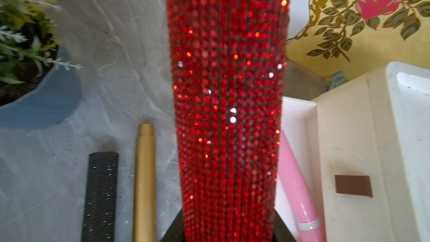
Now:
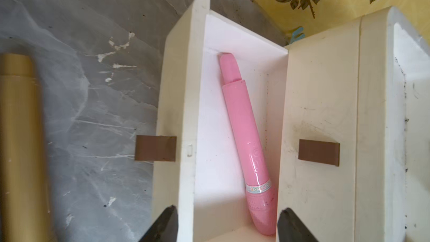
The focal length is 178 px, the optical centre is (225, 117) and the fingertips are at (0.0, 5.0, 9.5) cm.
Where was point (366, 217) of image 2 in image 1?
out of view
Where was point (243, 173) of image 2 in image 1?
[293, 211]
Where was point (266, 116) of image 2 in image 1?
[310, 158]
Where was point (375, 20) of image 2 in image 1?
[377, 75]
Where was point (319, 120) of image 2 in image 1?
[349, 157]
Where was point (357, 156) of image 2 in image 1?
[385, 186]
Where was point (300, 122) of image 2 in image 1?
[334, 160]
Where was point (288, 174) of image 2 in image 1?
[331, 208]
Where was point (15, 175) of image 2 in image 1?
[141, 195]
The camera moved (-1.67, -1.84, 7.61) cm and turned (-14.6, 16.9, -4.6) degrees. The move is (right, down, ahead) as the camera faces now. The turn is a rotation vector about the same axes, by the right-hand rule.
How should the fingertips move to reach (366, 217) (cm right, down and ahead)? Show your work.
Match in image 1: out of view, so can't triangulate
Depth by eye ~ 14.5 cm
Right of the camera ~ 11.5 cm
Down from the camera ~ 7.7 cm
Offset = (right, down, depth) - fingertips = (11.5, 7.7, 14.5) - (0.0, 5.0, 9.5) = (11.5, 2.7, 5.0) cm
Between the fingers? no
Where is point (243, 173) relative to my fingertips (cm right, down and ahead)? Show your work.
Match in image 1: (293, 211)
Lens distortion: small, but non-square pixels can throw off triangulation
Depth by eye ~ 26.7 cm
Right of the camera ~ 2.7 cm
Down from the camera ~ 8.0 cm
Offset = (right, down, depth) - fingertips = (2.7, 8.0, 26.7) - (0.0, 5.0, 9.5) = (2.7, 3.0, 17.2) cm
Between the fingers? no
